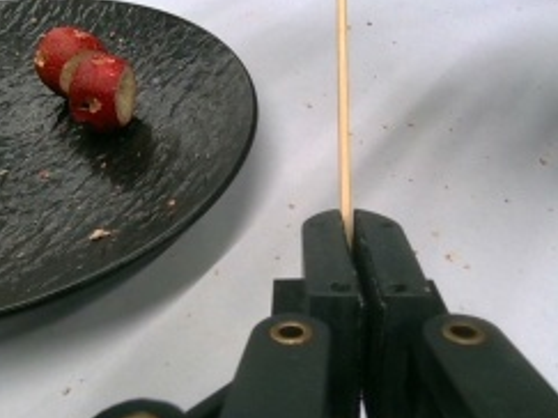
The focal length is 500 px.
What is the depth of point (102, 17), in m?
0.263
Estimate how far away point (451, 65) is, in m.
0.285
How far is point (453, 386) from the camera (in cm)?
6.1
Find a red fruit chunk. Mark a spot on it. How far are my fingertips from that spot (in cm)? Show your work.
Where the fingertips would meet: pixel (339, 258), depth ≈ 11.4 cm
Red fruit chunk: pixel (65, 42), depth ≈ 21.0 cm
Ahead = object depth - fingertip depth = 21.0 - 11.4 = 9.6 cm
Right of the fingertips ≈ -10.7 cm
Down from the fingertips ≈ -8.5 cm
Straight-line distance = √(ahead² + right² + down²) = √(9.6² + (-10.7)² + (-8.5)²) = 16.7 cm
